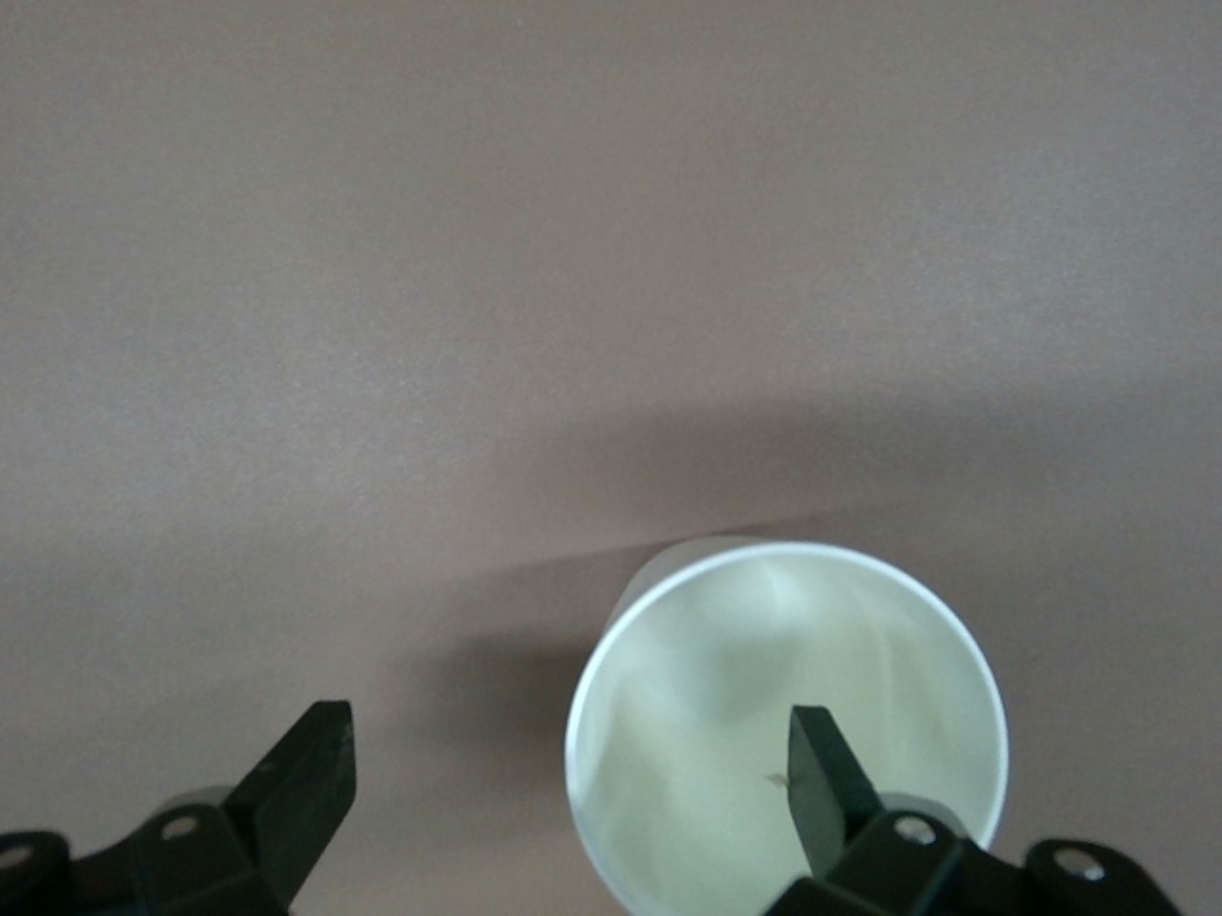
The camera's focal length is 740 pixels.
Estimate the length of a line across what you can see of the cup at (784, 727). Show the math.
Physical size ≈ 8.8 cm
Edges: (568, 727), (1005, 727)
Apparent size = 1005 − 568 = 437 px
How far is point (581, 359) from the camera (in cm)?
20.7
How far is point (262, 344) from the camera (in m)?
0.204
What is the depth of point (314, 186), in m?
0.203
